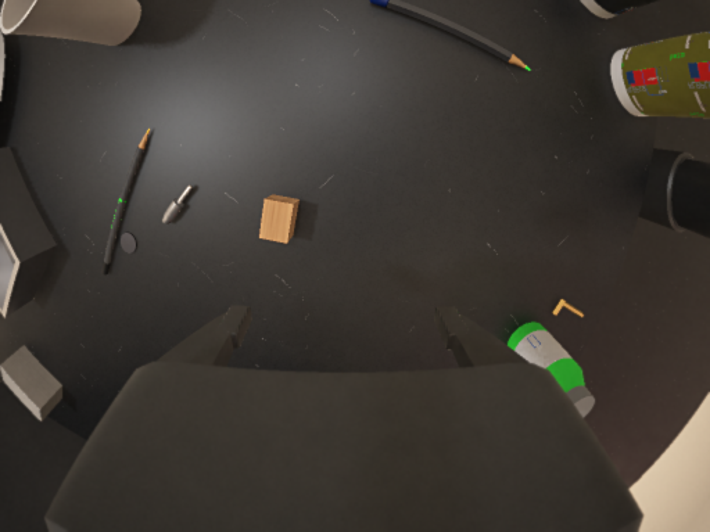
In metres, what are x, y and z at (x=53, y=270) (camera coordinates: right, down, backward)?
(-0.349, 0.006, -0.236)

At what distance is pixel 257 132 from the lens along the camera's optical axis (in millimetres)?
200

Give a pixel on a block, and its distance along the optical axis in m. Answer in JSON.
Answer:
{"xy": [279, 218], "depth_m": 0.200}

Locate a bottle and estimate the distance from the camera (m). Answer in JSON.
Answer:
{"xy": [555, 360], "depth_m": 0.203}

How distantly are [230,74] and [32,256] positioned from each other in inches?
10.64

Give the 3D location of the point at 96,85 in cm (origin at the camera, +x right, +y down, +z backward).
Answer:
(-23.3, -16.3, -17.4)

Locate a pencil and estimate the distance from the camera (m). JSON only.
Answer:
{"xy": [451, 29], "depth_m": 0.166}

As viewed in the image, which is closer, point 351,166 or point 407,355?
point 351,166

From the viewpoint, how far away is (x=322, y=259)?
0.235m

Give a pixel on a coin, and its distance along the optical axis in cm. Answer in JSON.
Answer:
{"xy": [128, 243], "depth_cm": 22.5}

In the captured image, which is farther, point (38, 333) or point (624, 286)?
point (624, 286)

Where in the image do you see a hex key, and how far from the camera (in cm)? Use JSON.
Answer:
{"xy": [567, 306], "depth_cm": 24.7}

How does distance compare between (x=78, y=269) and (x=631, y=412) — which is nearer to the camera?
(x=78, y=269)

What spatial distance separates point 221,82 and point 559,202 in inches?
11.23

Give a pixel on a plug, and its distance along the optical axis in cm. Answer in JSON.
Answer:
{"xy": [175, 207], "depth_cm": 20.8}

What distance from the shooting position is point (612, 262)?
0.777 ft

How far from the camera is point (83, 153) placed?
19.5 cm

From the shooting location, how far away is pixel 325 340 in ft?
0.854

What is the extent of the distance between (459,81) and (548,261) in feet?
0.551

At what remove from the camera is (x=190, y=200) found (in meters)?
0.216

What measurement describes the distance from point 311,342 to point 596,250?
283 millimetres

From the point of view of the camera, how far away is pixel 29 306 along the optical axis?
25.5 centimetres

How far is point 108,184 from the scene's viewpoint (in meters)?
0.208
